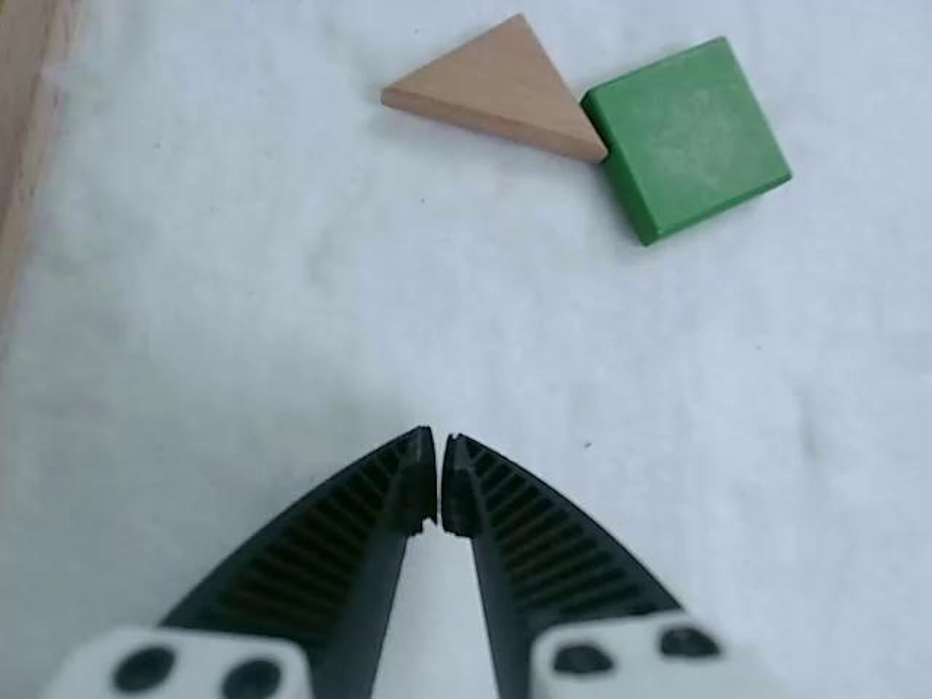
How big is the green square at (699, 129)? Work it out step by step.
Physical span ≈ 3.5 cm
Edge pixels: (608, 172), (757, 103)
Apparent span = √((757 - 608)² + (172 - 103)²) = 164 px
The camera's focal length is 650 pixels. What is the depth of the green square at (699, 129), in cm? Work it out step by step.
Depth = focal length · physical span / apparent span = 650 · 3.5 / 164 = 13.9 cm
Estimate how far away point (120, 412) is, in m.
0.128
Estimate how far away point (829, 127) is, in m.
0.153
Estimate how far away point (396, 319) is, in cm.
13.6
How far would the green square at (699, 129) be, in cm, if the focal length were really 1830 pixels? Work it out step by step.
Depth = focal length · physical span / apparent span = 1830 · 3.5 / 164 = 39.1 cm
